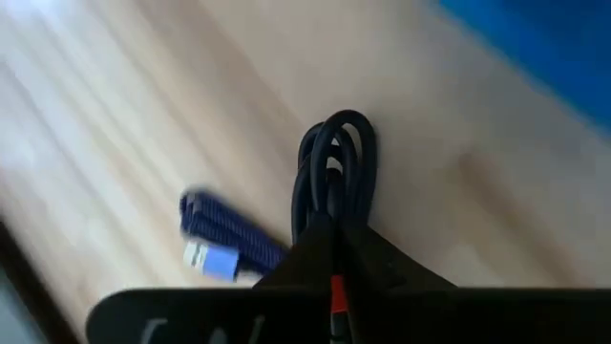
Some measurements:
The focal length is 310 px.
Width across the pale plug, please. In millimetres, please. 16
